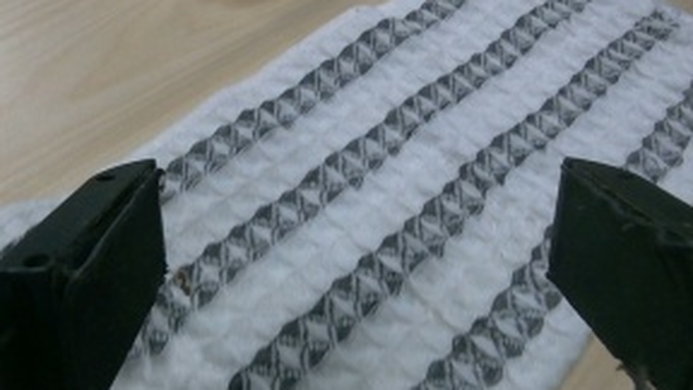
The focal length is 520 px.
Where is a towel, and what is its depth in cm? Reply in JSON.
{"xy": [434, 123], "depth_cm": 19.4}
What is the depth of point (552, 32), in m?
0.228
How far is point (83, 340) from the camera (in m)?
0.068
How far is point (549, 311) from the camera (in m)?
0.151
